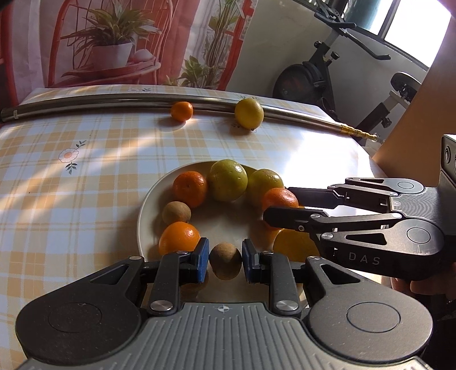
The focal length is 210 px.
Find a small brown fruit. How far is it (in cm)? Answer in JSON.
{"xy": [174, 211], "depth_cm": 19.7}
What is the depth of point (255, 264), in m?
0.107
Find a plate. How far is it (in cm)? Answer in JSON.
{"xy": [235, 221], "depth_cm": 23.7}
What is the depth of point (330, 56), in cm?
99.0
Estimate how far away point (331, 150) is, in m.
0.448
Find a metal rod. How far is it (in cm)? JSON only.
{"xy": [70, 104], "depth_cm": 28.3}
